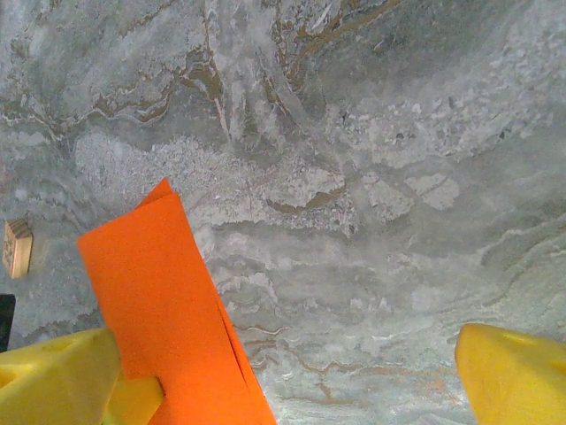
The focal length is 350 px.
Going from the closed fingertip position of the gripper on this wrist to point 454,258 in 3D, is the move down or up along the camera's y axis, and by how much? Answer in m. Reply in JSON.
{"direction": "up", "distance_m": 0.020}

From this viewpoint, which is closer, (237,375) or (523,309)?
(523,309)

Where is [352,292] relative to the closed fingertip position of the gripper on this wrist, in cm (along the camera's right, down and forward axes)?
(2.7, -0.3, 4.7)

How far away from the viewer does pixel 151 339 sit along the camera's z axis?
23.3cm

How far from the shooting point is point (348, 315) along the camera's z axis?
0.14 meters

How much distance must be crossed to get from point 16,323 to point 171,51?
1.425 ft

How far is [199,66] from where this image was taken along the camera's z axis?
0.560 ft

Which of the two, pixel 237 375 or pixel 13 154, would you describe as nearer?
pixel 237 375

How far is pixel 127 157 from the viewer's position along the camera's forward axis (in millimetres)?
221

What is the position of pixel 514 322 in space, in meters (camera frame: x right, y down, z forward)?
(0.072, 0.034, 0.107)

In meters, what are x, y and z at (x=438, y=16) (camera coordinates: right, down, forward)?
(0.048, -0.061, 0.106)

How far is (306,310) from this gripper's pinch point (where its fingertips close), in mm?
63

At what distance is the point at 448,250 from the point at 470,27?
69 millimetres

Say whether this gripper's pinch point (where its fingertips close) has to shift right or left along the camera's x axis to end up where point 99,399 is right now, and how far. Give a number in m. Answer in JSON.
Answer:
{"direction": "left", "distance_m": 0.047}

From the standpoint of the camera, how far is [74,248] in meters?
0.29

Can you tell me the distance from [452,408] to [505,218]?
2.82 inches

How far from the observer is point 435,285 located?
12.0cm

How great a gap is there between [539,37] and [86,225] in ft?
0.96

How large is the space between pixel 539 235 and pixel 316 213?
0.08 m

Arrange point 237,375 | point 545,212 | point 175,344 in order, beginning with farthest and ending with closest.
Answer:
1. point 175,344
2. point 237,375
3. point 545,212

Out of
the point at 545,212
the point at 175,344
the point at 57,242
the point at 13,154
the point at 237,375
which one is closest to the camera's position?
the point at 545,212

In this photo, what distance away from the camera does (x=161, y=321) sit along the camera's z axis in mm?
224

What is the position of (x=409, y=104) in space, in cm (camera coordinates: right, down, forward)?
(4.2, -3.7, 11.5)

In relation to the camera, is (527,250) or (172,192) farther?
(172,192)

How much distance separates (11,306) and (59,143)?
12.9 centimetres

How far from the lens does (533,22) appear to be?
9.3 cm

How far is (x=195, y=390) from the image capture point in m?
0.21
